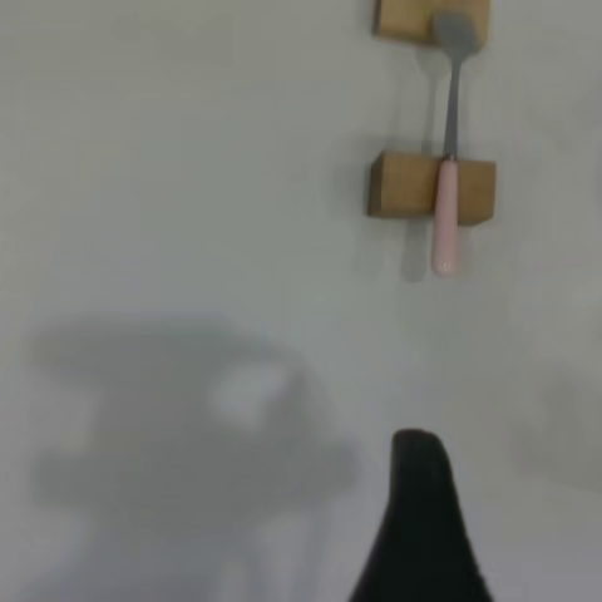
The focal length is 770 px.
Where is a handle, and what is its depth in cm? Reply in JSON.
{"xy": [444, 247], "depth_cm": 38.8}
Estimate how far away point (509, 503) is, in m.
0.43
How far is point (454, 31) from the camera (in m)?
0.44
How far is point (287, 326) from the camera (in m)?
0.42
